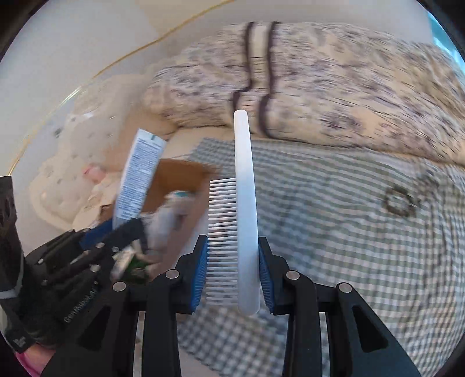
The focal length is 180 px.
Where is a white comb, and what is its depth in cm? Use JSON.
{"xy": [244, 203], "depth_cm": 12.7}
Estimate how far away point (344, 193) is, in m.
0.318
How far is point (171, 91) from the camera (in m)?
0.644
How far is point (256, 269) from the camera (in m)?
0.109
